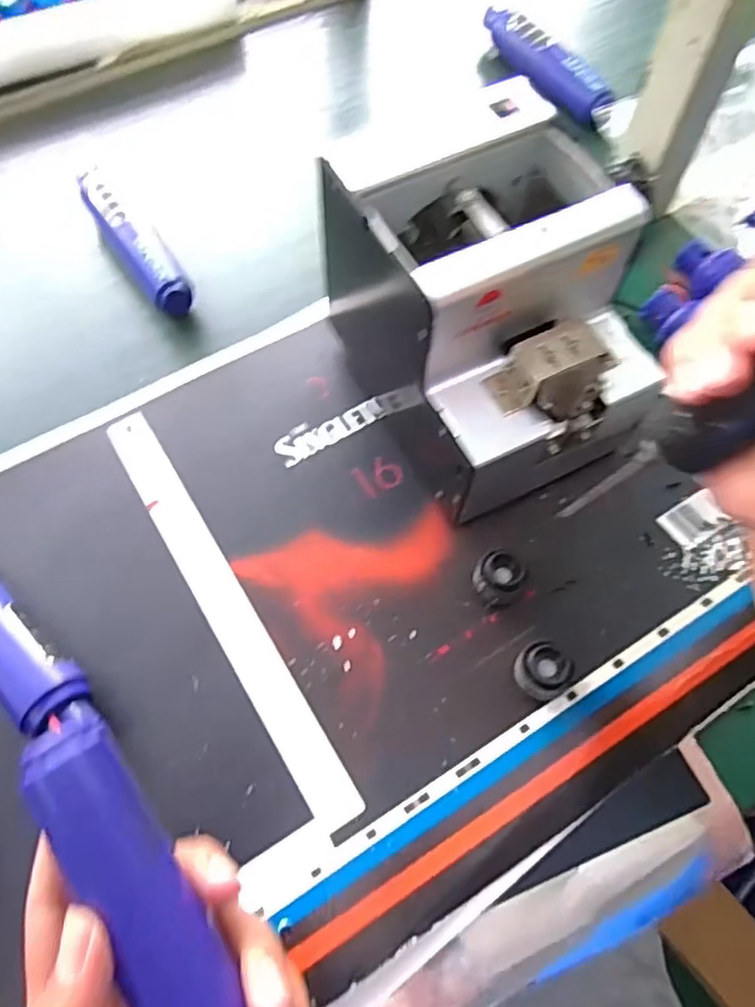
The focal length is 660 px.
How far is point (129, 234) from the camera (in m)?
0.52
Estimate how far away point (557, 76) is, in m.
0.59
